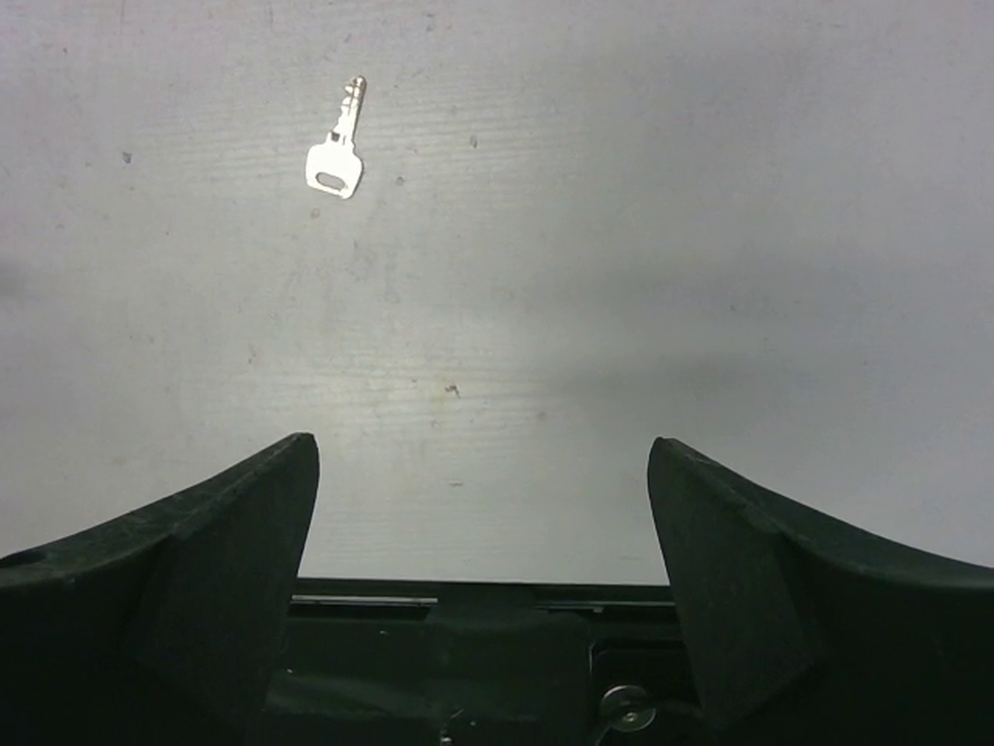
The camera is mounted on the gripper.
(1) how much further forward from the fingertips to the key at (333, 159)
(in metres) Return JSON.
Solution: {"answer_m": 0.174}
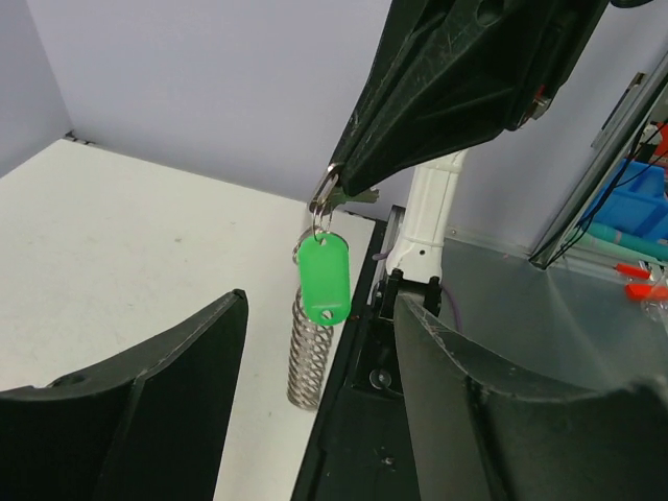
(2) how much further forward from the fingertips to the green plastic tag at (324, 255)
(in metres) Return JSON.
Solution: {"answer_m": 0.026}
